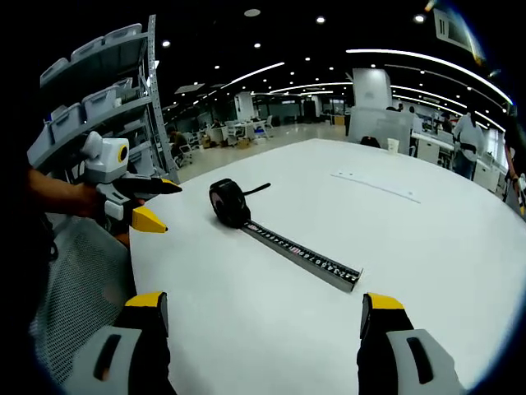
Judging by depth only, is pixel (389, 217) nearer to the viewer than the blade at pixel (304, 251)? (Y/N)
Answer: N
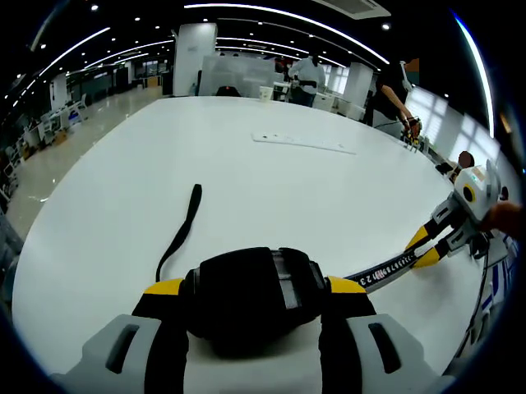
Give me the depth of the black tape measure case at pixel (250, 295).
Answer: 6.9 cm
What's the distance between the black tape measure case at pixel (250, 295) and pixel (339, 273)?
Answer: 14.5 cm
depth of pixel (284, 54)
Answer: 448.9 cm
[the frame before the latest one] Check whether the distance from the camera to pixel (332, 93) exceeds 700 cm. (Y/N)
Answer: N
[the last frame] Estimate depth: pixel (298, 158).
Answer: 35.6 cm
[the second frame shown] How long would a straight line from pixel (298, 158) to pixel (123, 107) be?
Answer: 444.1 cm
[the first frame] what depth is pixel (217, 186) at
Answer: 31.9 cm
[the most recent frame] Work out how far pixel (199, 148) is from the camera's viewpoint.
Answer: 33.2 cm
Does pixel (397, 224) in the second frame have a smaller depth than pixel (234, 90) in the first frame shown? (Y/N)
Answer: Y
